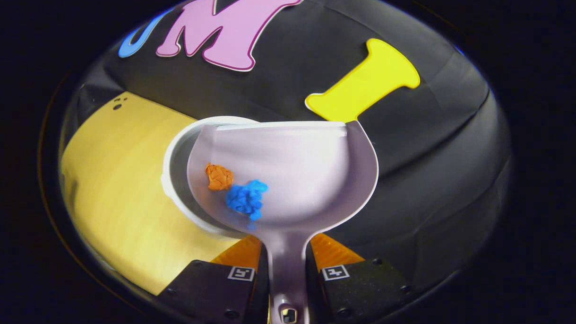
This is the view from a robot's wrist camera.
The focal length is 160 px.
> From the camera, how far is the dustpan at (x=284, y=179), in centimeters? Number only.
16.8
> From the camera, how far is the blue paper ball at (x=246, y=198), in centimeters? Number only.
15.4
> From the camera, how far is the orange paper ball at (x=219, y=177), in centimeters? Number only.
16.3
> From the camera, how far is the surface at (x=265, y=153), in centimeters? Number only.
17.9
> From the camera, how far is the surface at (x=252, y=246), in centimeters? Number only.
9.8
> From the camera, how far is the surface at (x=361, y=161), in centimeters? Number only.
15.6
